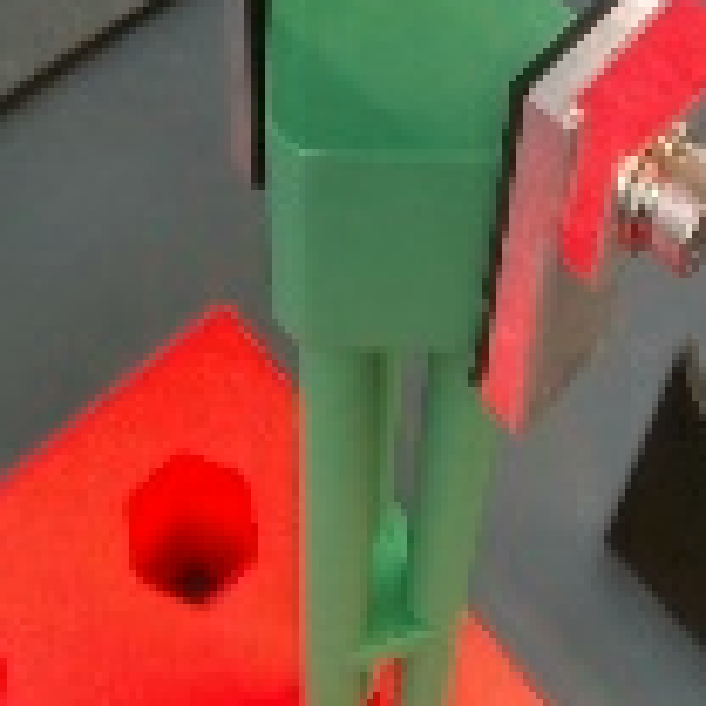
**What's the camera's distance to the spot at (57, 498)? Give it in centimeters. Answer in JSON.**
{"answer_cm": 28}

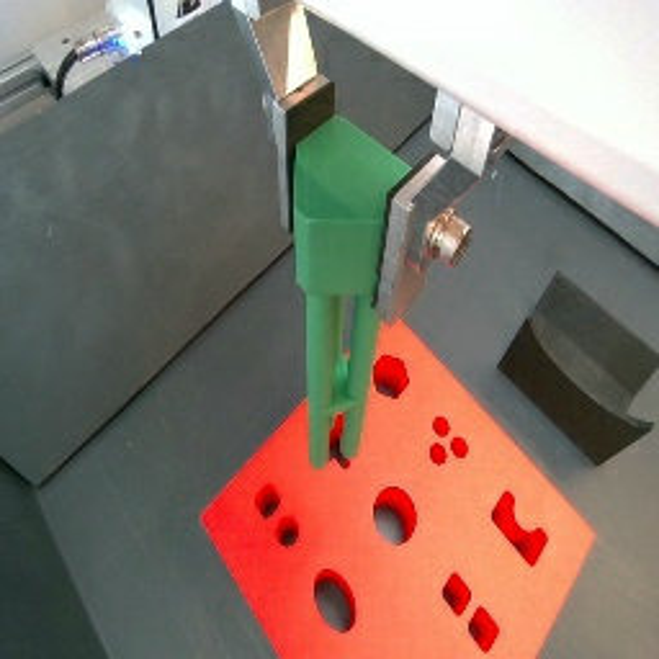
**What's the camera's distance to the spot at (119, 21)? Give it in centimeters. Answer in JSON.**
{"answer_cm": 57}

